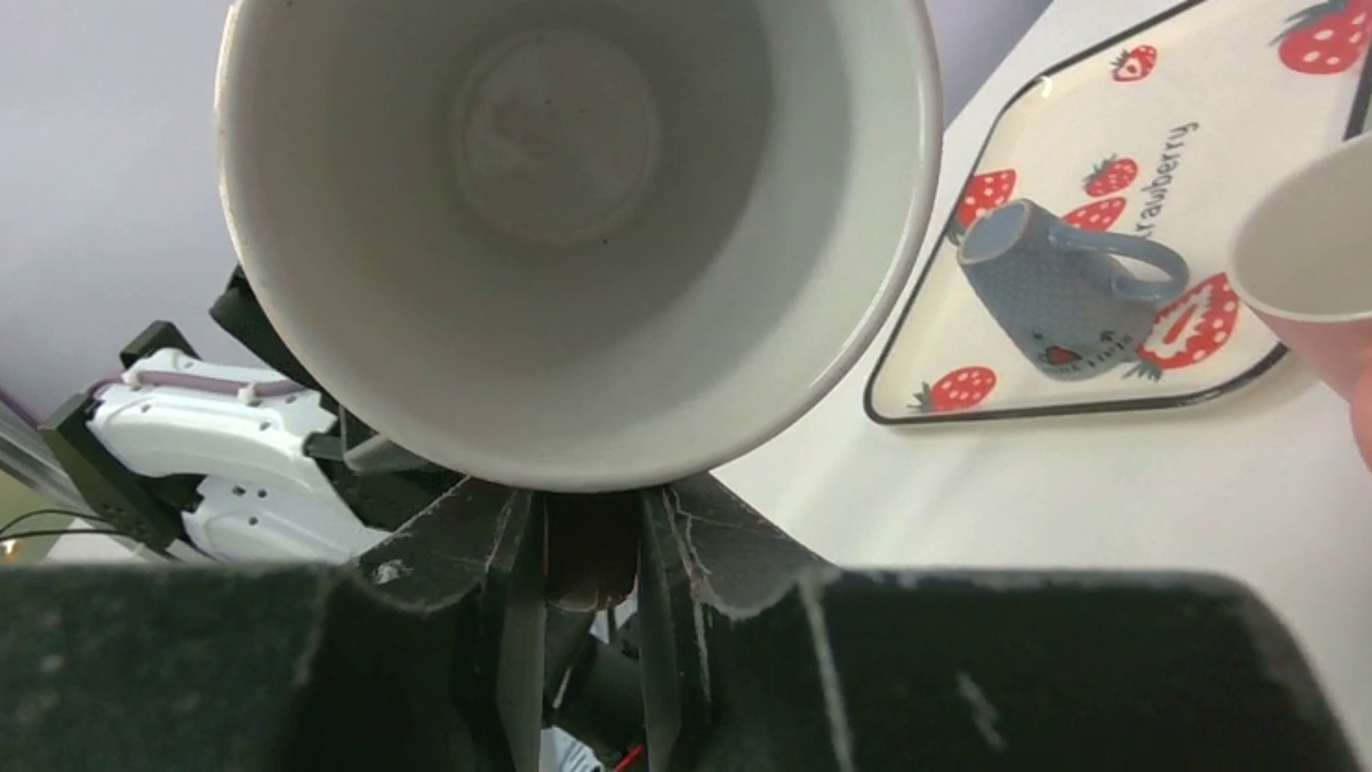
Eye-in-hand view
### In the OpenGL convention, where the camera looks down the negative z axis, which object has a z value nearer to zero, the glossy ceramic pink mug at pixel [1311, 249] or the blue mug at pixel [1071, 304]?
the glossy ceramic pink mug

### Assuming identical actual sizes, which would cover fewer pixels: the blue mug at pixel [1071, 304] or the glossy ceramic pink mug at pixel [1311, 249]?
the blue mug

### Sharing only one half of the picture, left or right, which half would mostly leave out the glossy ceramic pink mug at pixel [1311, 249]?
left

